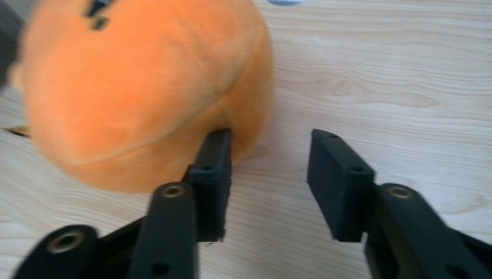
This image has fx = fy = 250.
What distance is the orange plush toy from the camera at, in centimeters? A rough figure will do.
Maybe 10 cm.
